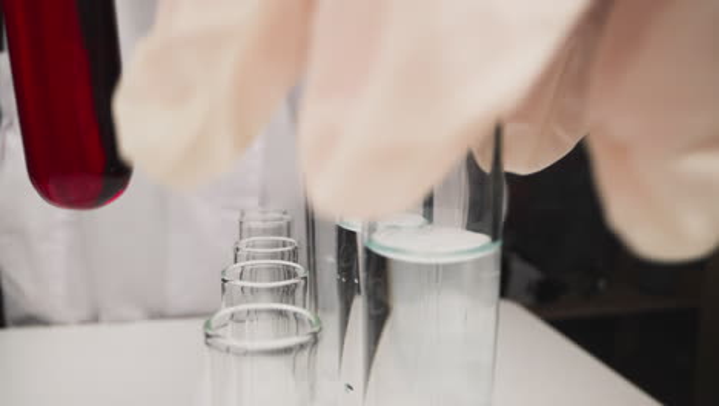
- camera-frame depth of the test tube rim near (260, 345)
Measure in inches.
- approximately 4.7in
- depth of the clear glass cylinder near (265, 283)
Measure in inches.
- approximately 5.8in
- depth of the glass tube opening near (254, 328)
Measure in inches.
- approximately 5.1in
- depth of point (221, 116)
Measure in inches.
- approximately 3.8in
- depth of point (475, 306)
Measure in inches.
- approximately 5.1in
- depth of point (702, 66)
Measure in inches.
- approximately 3.7in
